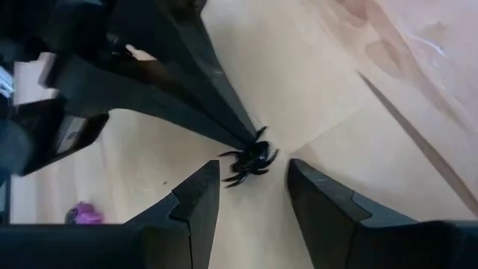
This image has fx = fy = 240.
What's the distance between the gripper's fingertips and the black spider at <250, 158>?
About 0.4 in.
